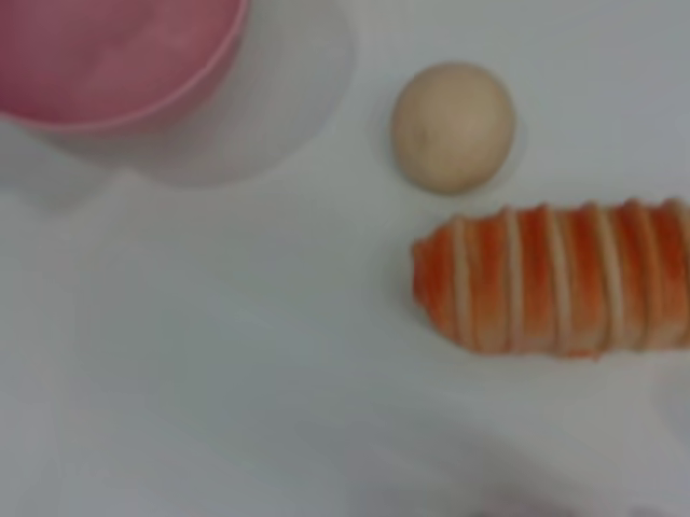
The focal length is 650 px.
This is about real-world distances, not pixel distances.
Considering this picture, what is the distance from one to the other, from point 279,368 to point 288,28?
212 mm

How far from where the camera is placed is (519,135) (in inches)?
13.24

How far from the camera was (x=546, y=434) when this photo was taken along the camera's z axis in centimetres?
27.3

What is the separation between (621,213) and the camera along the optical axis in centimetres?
26.2

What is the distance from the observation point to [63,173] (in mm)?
367

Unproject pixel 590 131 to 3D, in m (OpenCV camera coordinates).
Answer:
(0.120, -0.064, 0.331)

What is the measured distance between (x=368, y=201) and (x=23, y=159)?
0.664ft

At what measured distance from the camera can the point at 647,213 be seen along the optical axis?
10.16 inches

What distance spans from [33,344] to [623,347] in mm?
270

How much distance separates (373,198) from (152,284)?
0.119 metres

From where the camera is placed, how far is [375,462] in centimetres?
27.7

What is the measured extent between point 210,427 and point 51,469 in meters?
0.074

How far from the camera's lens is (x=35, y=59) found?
1.169 feet

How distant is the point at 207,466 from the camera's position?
0.286 metres

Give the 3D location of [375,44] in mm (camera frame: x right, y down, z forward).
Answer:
(13, -125, 379)

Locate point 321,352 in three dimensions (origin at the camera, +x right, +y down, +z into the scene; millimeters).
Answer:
(-14, 43, 301)

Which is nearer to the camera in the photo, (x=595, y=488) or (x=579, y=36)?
(x=595, y=488)

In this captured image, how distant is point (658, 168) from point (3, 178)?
0.348m

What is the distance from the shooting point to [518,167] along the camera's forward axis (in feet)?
1.076

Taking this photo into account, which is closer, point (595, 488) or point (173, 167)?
point (595, 488)
